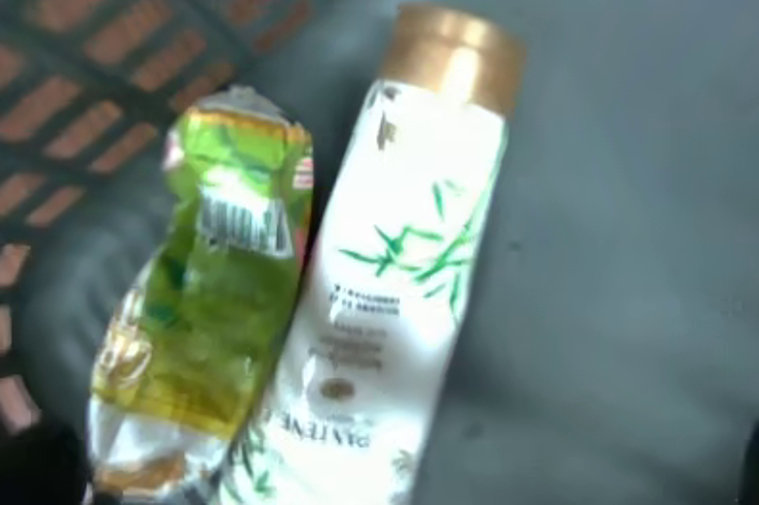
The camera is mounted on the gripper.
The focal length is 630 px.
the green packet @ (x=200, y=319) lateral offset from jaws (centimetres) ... 6 left
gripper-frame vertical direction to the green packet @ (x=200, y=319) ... down
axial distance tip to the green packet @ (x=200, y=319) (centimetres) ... 9
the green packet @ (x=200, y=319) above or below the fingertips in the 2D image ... above
